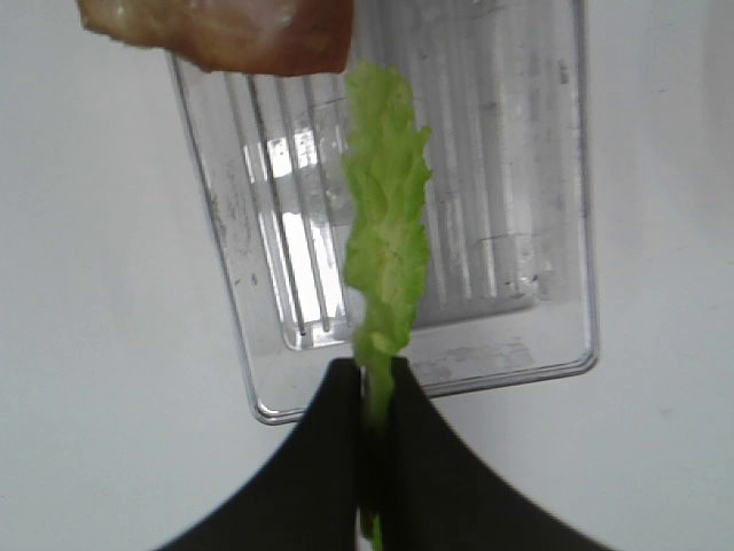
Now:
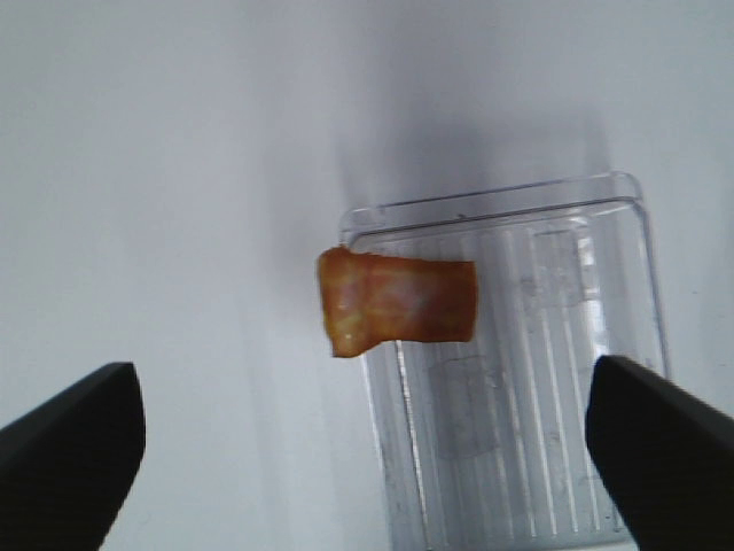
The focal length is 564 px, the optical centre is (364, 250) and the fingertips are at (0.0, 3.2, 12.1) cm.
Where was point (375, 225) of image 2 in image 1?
out of view
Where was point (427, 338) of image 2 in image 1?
[288, 69]
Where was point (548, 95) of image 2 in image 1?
out of view
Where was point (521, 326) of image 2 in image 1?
[411, 49]
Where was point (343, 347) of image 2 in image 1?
[105, 20]
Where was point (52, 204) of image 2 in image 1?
out of view
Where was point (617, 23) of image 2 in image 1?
out of view
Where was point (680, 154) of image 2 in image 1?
out of view
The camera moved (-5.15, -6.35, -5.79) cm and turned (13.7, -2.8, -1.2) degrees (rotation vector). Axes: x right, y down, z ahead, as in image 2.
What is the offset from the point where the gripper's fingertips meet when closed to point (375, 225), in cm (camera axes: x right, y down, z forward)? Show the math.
Match in image 1: out of view, so can't triangulate
Estimated depth ≈ 29.9 cm
Right of the camera = (x - centre x) · depth / focal length = (375 - 364) · 29.9 / 564 = 0.6 cm
Down from the camera = (y - centre y) · depth / focal length = (225 - 250) · 29.9 / 564 = -1.3 cm
Offset = (right, down, depth) - fingertips = (0.6, -1.3, 29.9) - (0.0, 3.2, 12.1) = (0.6, -4.5, 17.8) cm
Between the fingers? no
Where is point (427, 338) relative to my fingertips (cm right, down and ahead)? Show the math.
Match in image 1: (288, 69)
Lens distortion: small
Corrected for the turn = (288, 69) rotated by (-13.7, 2.8, 1.2) degrees = (321, 209)
Shift in y = 209 - 338 = -129 px
Pixels from centre = 209 - 250 = -41 px
Depth = (focal length · move down - pixels from centre · move ahead) / shift = (564 · (-6.35) - (-41) · (-5.79)) / (-129) = (-3581.4 - 237.39) / (-129) = -3818.79 / (-129) = 29.6 cm
Right of the camera = (x - centre x) · depth / focal length = (427 - 364) · 29.6 / 564 = 3.3 cm
Down from the camera = (y - centre y) · depth / focal length = (338 - 250) · 29.6 / 564 = 4.6 cm
Offset = (right, down, depth) - fingertips = (3.3, 4.6, 29.6) - (0.0, 3.2, 12.1) = (3.3, 1.4, 17.5) cm
Between the fingers? no
